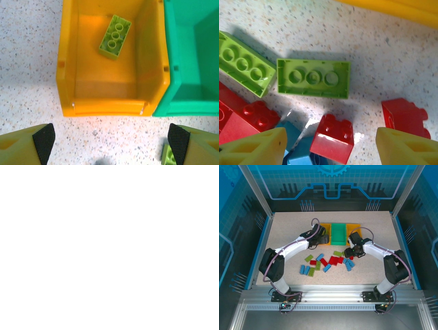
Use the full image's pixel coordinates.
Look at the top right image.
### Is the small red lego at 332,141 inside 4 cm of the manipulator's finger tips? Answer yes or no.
yes

